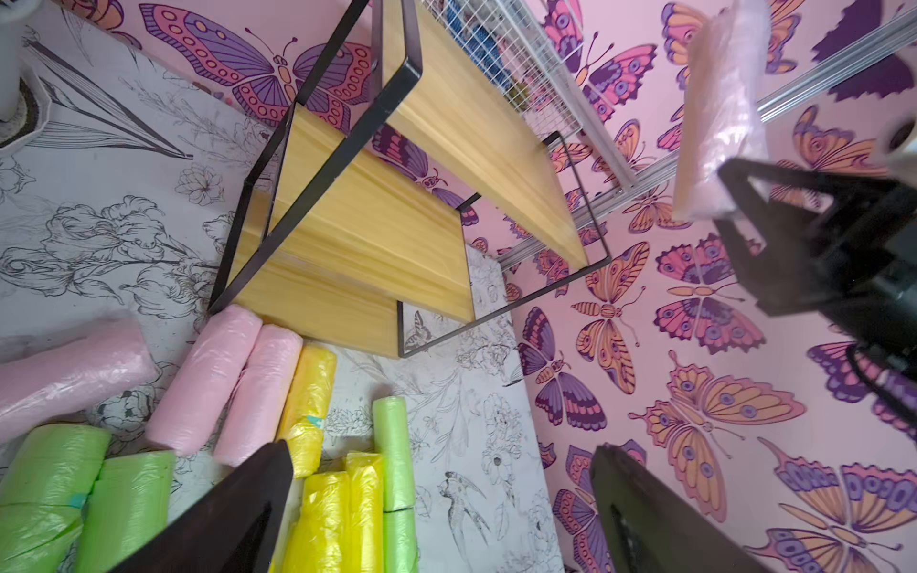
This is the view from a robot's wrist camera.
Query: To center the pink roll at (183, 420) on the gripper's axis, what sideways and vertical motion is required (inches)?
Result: Move the gripper 9.6 in left and 6.2 in down.
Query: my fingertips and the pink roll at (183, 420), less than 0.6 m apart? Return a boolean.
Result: true
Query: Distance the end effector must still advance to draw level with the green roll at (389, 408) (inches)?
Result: Close to 10.9 in.
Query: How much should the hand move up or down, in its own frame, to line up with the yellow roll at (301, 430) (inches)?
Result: The gripper should go 8.7 in down.
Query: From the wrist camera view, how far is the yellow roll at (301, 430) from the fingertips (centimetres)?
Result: My estimate: 33.5 cm.
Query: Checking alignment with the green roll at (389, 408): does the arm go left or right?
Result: The green roll at (389, 408)? left.
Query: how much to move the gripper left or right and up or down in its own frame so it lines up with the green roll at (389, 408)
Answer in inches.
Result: It's 3.1 in left and 11.0 in down.
